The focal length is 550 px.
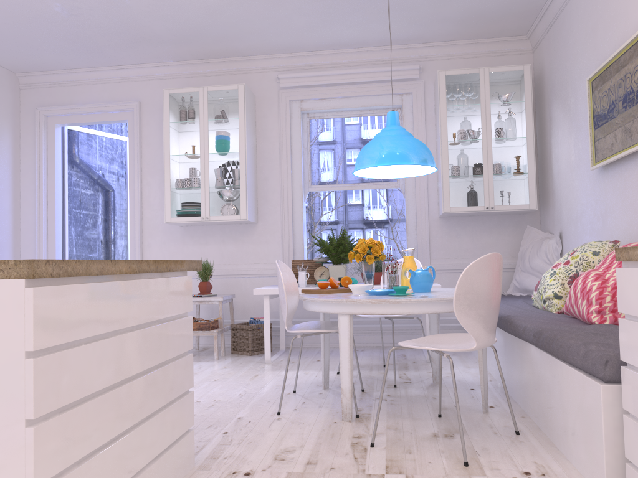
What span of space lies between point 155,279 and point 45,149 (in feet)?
15.6

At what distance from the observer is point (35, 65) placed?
18.7 feet

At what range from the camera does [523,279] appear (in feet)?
15.8

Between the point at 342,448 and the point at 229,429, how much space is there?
64 cm

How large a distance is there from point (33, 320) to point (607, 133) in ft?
11.1

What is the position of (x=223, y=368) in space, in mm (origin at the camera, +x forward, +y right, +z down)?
(4373, -752, 1028)

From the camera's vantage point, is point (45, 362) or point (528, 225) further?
point (528, 225)

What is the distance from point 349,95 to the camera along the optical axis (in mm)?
5523

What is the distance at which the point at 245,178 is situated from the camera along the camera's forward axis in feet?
17.1

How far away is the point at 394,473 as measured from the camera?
212cm

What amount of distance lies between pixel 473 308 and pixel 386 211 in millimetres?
6502

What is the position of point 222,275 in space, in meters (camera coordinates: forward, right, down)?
(5.60, -0.98, 0.37)

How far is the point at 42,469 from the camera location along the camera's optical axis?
129 centimetres

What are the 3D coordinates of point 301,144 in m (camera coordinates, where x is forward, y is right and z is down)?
(5.60, -0.18, -0.96)

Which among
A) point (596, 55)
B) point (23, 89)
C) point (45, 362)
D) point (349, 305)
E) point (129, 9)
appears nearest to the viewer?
point (45, 362)

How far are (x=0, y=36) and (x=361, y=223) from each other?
5.45m

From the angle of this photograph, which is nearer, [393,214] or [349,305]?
[349,305]

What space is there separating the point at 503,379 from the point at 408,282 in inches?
39.3

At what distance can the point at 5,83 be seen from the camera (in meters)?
5.76

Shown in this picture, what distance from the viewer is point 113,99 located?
584cm

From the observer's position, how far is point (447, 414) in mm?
2925

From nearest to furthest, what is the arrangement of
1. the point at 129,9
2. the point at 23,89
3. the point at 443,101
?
the point at 129,9
the point at 443,101
the point at 23,89

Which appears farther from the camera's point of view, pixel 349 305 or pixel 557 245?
pixel 557 245
